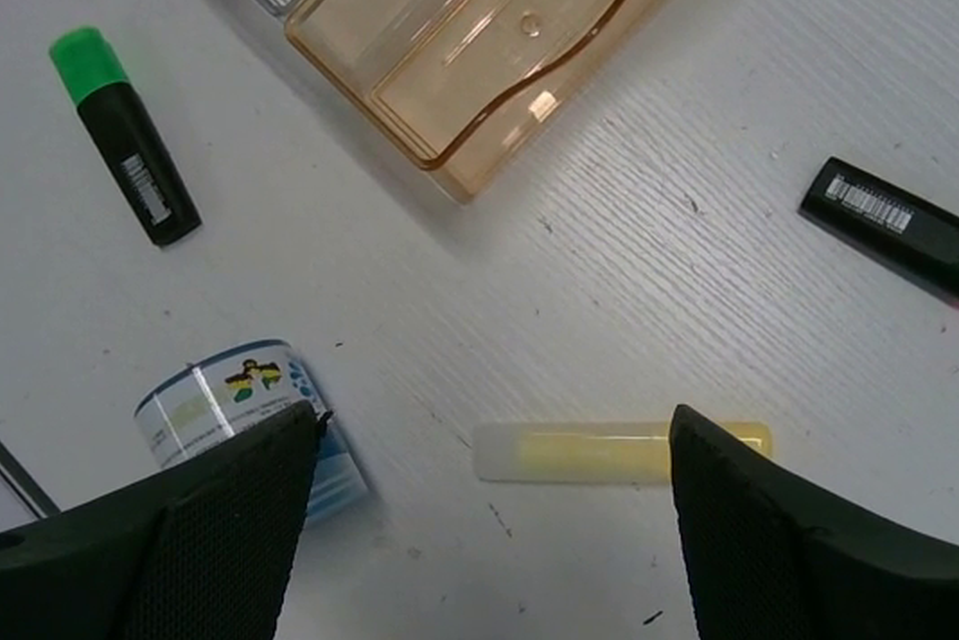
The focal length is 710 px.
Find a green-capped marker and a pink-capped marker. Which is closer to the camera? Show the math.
Green-capped marker: pixel (128, 135), depth ~ 31.2 cm
Pink-capped marker: pixel (943, 247), depth ~ 26.4 cm
Depths: 26.4 < 31.2
Closer: pink-capped marker
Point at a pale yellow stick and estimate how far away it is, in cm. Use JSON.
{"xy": [618, 452], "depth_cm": 28.5}
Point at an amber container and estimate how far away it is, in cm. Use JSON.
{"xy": [503, 26], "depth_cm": 30.7}
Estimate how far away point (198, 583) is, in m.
0.095
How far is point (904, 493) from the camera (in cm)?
27.5
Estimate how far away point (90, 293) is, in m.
0.326
